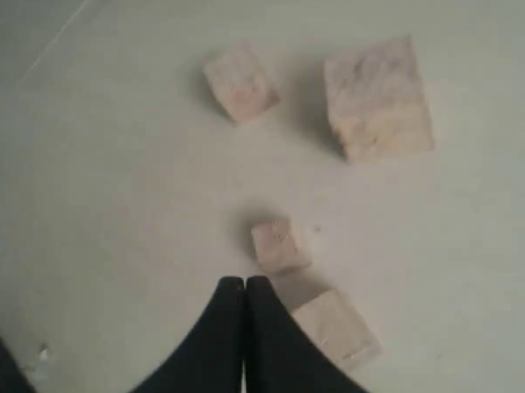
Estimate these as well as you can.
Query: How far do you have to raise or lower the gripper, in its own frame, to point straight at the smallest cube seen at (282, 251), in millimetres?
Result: 111 down
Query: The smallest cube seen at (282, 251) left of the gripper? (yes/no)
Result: No
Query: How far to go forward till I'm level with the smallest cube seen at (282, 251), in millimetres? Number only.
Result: 233
